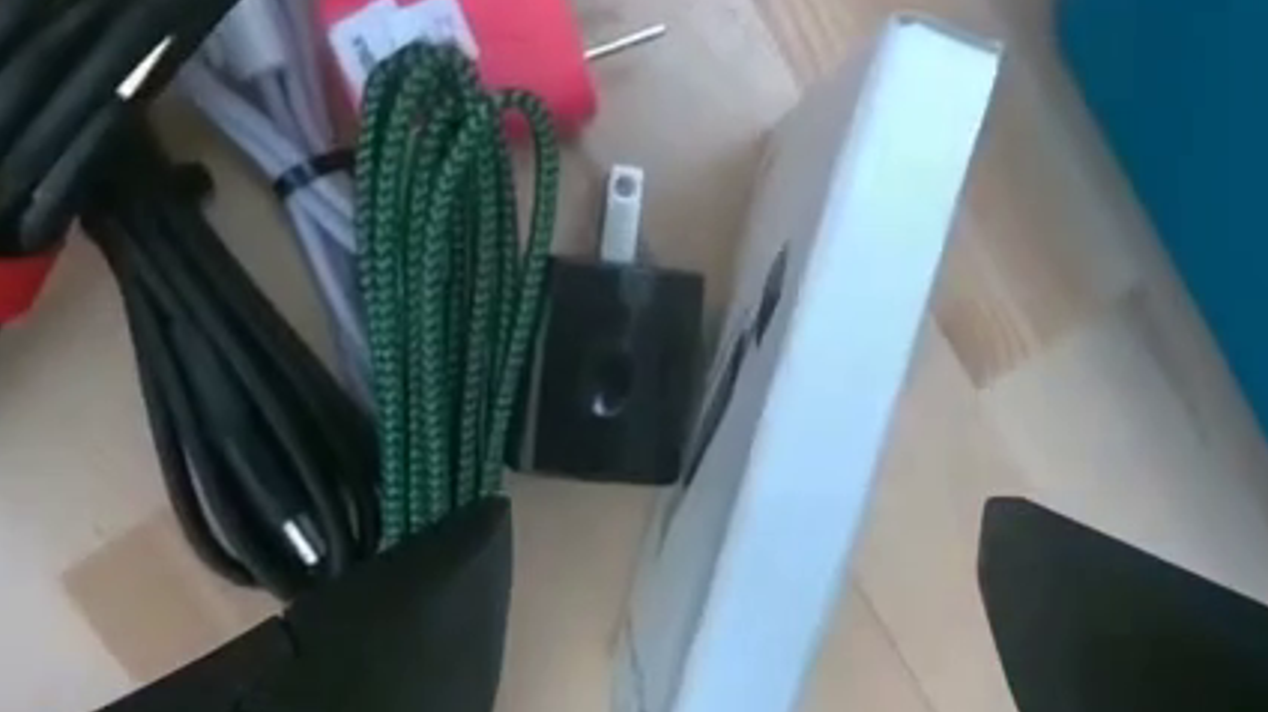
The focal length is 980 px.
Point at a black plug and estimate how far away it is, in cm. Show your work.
Location: (599, 432)
Endpoints: (545, 313), (698, 340)
Size in the image = √((698 - 545)² + (340 - 313)²) = 155 px
Physical size ≈ 2.7 cm
Distance = focal length · physical size / size in the image = 980 · 2.7 / 155 = 17.1 cm
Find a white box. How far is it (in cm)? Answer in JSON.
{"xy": [871, 151], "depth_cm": 11.5}
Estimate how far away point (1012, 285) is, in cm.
20.7
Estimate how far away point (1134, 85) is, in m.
0.18
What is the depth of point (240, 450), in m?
0.17
